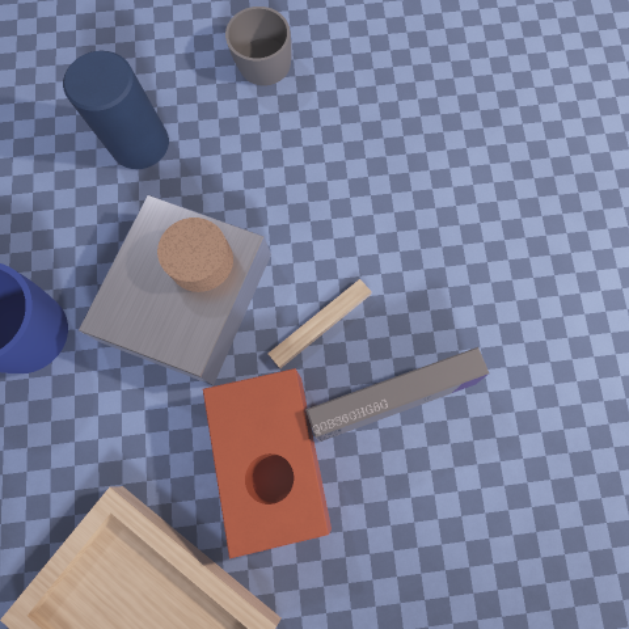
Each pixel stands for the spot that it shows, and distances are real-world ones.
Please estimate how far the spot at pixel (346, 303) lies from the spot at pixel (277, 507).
About 10.5 cm.
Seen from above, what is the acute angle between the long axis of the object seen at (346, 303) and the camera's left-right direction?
About 39°.
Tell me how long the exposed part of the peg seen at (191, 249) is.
About 1.6 cm.
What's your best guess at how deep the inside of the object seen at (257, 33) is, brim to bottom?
About 2.1 cm.
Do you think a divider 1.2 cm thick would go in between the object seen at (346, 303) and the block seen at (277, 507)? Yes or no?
No.
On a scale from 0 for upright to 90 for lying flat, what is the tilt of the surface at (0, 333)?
About 90°.
